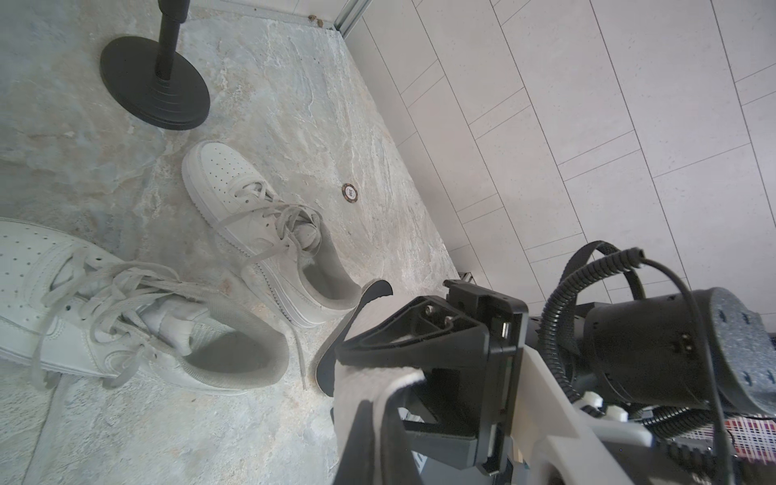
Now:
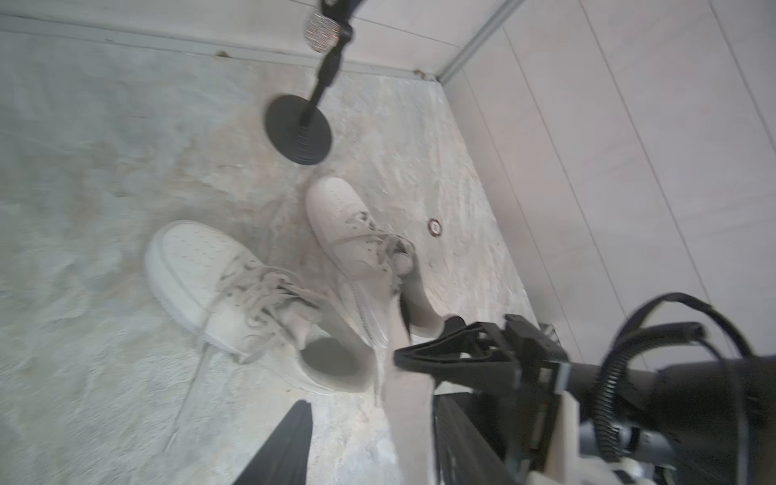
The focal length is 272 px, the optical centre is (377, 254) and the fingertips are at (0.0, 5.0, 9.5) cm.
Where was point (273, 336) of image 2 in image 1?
[142, 348]
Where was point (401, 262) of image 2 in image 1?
[306, 234]
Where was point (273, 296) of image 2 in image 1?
[134, 299]
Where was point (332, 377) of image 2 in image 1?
[236, 376]
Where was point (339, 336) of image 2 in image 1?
[244, 327]
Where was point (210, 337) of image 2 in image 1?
[55, 365]
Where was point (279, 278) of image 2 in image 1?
[140, 275]
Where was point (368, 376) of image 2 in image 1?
[279, 365]
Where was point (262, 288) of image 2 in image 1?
[114, 292]
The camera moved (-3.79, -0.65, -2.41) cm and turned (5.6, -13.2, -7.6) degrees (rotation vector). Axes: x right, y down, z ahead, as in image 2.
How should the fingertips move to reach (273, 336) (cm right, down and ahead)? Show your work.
Same point in image 1: (142, 348)
Lens distortion: small
Without the rotation = (142, 348) rotated by (-5.6, 13.2, 7.6) degrees = (219, 337)
Shift in x = 219 - 273 = -54 px
Pixels from centre = 219 - 377 = -158 px
Depth = (focal length * move right - pixels from centre * move ahead) / shift = (272 * (-3.79) - (-158) * (-2.41)) / (-54) = (-1030.88 - 380.78) / (-54) = -1411.66 / (-54) = 26.1 cm
Right of the camera: about -9.9 cm
Down from the camera: about 7.3 cm
Offset = (right, down, depth) - fingertips = (-9.9, 7.3, 26.1) - (0.0, 5.0, 9.5) = (-9.9, 2.3, 16.6) cm
Would the fingertips close on that exact spot? no
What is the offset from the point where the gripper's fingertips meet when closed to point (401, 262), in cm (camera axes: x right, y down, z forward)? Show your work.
Same point in image 1: (306, 234)
Lens distortion: small
Without the rotation = (306, 234) rotated by (-5.6, 13.2, 7.6) degrees = (372, 256)
Shift in x = 372 - 401 = -29 px
Pixels from centre = 372 - 377 = -5 px
Depth = (focal length * move right - pixels from centre * move ahead) / shift = (272 * (-3.79) - (-5) * (-2.41)) / (-29) = (-1030.88 - 12.05) / (-29) = -1042.93 / (-29) = 36.0 cm
Right of the camera = (x - centre x) * depth / focal length = (401 - 377) * 36.0 / 272 = 3.2 cm
Down from the camera = (y - centre y) * depth / focal length = (262 - 254) * 36.0 / 272 = 1.1 cm
Offset = (right, down, depth) - fingertips = (3.2, 1.1, 36.0) - (0.0, 5.0, 9.5) = (3.2, -3.9, 26.5) cm
Would the fingertips close on that exact spot? no
